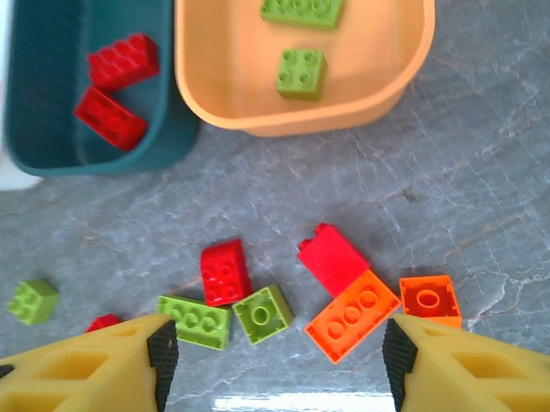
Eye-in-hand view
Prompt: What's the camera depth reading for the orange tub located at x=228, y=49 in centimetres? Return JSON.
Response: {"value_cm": 28.3}

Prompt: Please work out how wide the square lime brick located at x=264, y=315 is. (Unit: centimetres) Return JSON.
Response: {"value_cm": 3.6}

